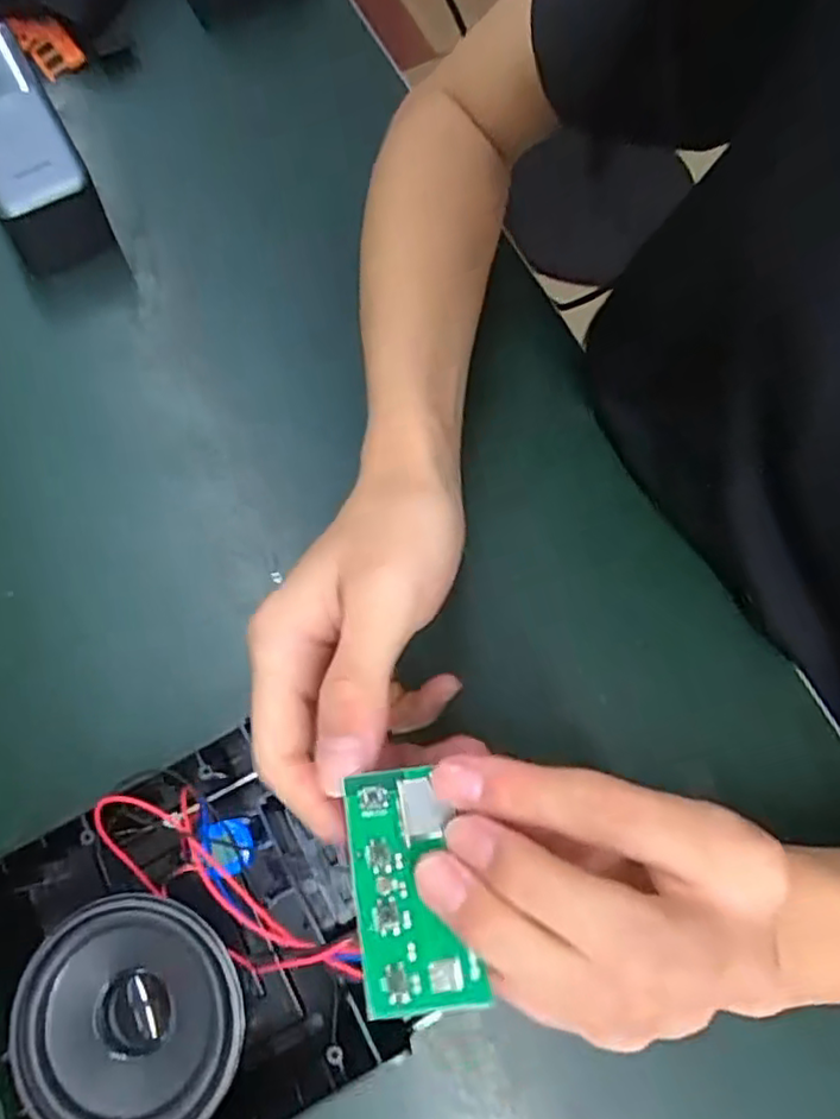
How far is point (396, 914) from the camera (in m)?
0.179
